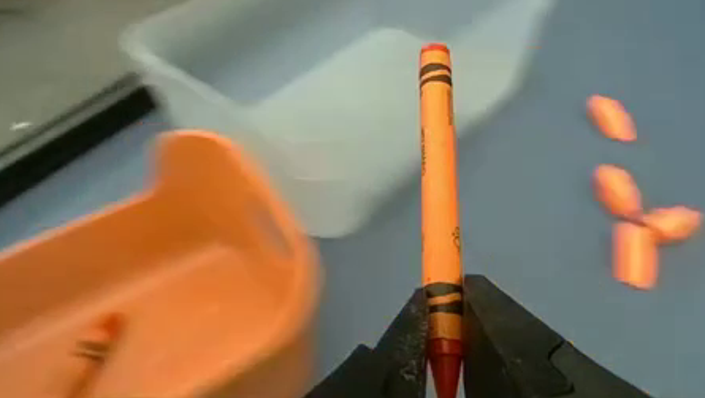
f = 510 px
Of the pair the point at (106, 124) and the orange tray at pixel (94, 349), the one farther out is the point at (106, 124).
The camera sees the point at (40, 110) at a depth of 179cm.
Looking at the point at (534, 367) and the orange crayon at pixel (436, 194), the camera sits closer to the point at (534, 367).
